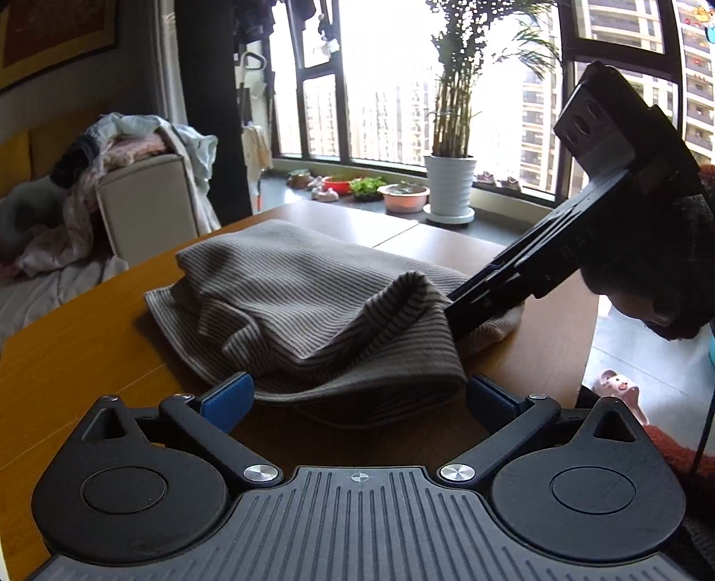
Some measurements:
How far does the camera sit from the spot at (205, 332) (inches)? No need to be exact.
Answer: 9in
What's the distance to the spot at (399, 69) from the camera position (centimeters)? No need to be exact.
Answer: 213cm
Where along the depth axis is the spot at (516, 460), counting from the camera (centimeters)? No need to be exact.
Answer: 6cm
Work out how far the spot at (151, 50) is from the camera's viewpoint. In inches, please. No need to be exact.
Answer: 30in
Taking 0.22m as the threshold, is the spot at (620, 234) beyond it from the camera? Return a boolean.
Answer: False
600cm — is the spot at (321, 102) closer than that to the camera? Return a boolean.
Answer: True
